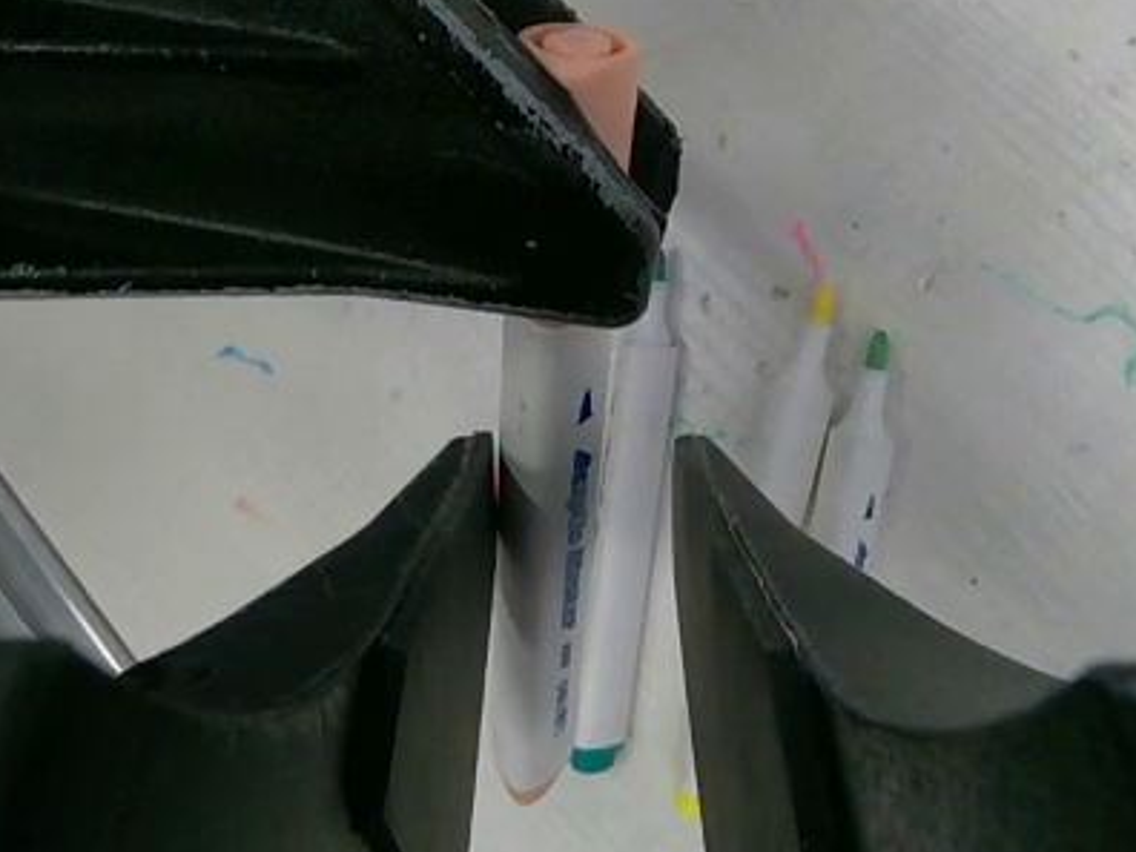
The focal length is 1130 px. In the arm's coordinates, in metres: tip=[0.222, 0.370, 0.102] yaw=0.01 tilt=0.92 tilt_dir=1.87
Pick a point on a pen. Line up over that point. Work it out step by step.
Pen: at (555, 543)
Spot straight below the gripper: (580, 409)
Error right in the image ≈ -0.001 m
Error up in the image ≈ -0.016 m
Image right, in the arm's axes = (cos(yaw), sin(yaw)) = (cos(0.01), sin(0.01)) = (1.000, 0.010)
Image up, in the arm's axes = (-sin(yaw), cos(yaw)) = (-0.010, 1.000)
Move = error right × image right + error up × image up = -0.001 × (1.000, 0.010) + (-0.016) × (-0.010, 1.000) = (-0.001, -0.016) m
Target = tip + move = (0.222, 0.370) + (-0.001, -0.016) = (0.221, 0.354) m
Distance to move = √((-0.001)² + (-0.016)²) = 0.016 m
Lined up before moving (within 0.02 m)? 0.016 < 0.02, so yes
